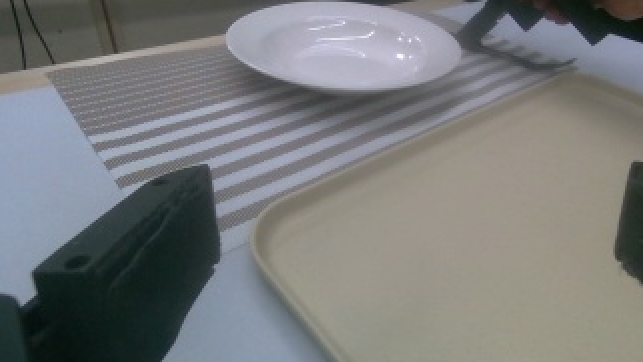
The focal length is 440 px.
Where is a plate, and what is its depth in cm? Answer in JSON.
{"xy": [340, 43], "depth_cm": 45.6}
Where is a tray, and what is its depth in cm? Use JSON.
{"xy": [278, 253], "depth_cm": 22.5}
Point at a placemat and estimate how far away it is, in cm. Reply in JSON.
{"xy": [200, 125], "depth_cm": 32.2}
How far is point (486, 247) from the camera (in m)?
0.243
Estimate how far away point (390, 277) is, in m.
0.220
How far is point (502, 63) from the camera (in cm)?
47.6
